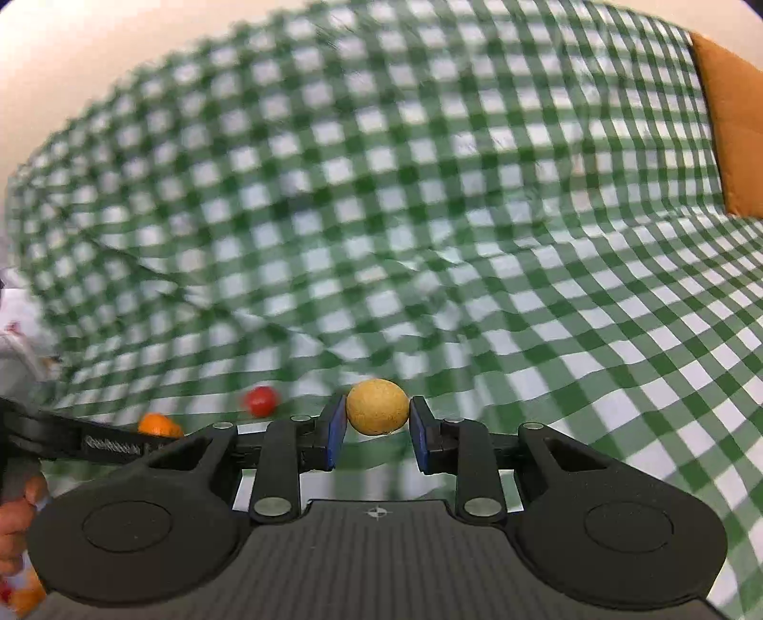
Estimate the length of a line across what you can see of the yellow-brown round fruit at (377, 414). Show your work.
Real size ≈ 2.1 cm
Edges: (377, 379), (377, 435)
Size in pixels = 435 - 379 = 56 px
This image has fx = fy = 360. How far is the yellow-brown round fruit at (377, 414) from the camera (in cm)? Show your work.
Distance = focal length * real size / size in pixels = 360 * 2.1 / 56 = 13.5 cm
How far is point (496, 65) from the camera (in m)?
0.400
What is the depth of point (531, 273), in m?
0.403
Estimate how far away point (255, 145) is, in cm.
43.0
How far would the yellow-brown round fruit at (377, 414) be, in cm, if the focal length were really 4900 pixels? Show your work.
Distance = focal length * real size / size in pixels = 4900 * 2.1 / 56 = 183.8 cm
